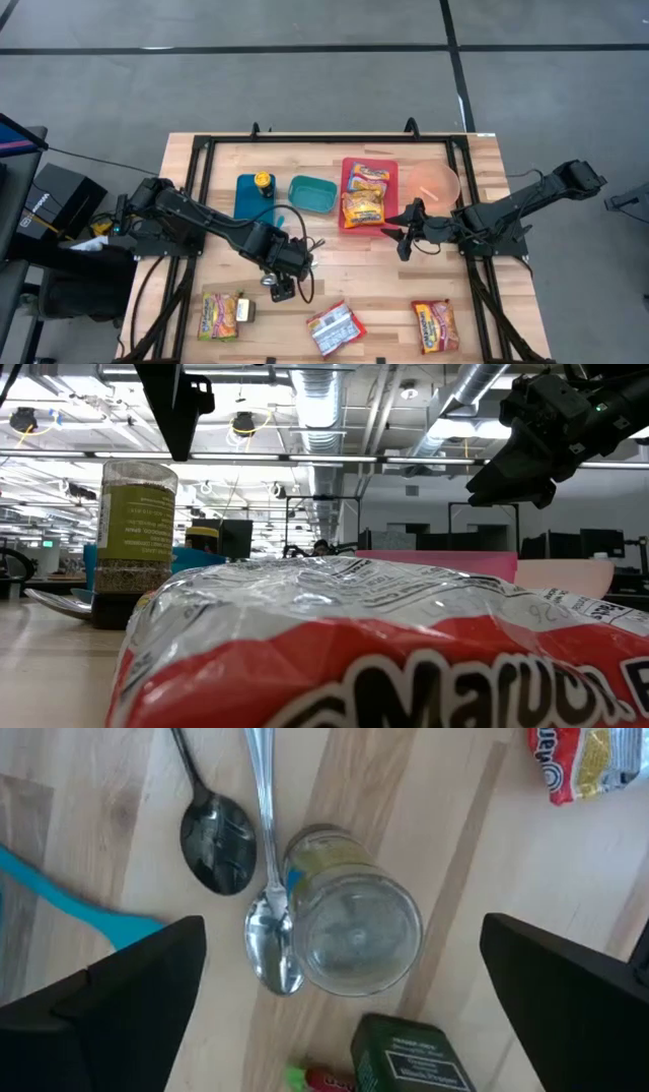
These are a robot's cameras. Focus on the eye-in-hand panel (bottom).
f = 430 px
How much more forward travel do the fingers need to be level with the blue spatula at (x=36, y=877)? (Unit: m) The blue spatula at (x=36, y=877): 0.112 meters.
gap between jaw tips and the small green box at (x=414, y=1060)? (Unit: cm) My estimate: 16.4 centimeters.
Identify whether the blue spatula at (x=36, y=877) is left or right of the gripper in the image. Left for the blue spatula at (x=36, y=877).
